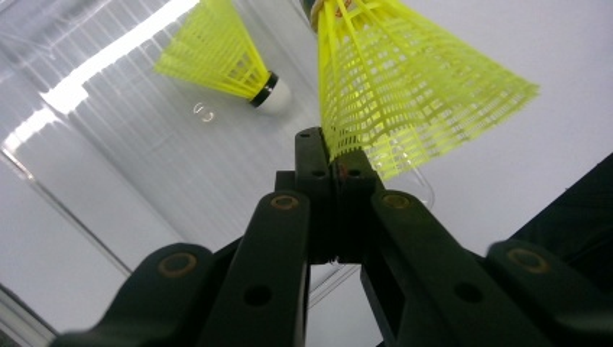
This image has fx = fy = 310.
What's the range from the camera to the point at (250,255), in millimeters?
62 millimeters
How far back from the lens is the point at (473,15), in millimeters?
246 millimeters
Ranking the point at (5,185) and the point at (574,29) by distance from the camera, which comes out farther?
The point at (574,29)
Of the two, the point at (250,19) and the point at (587,127), which one is farther back?
The point at (587,127)
If I'm looking through this camera, how far away is the point at (3,123), in millimeters?
206 millimeters
